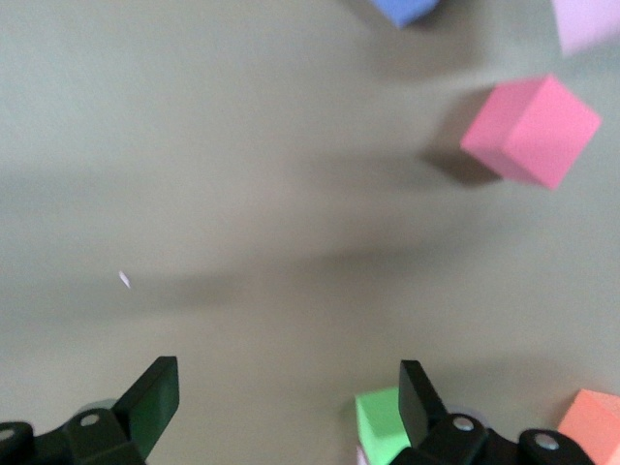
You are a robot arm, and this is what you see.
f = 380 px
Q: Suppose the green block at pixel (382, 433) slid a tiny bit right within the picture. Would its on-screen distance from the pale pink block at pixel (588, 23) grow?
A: No
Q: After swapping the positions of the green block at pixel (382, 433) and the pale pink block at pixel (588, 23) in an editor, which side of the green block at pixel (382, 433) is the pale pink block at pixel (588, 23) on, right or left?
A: Left
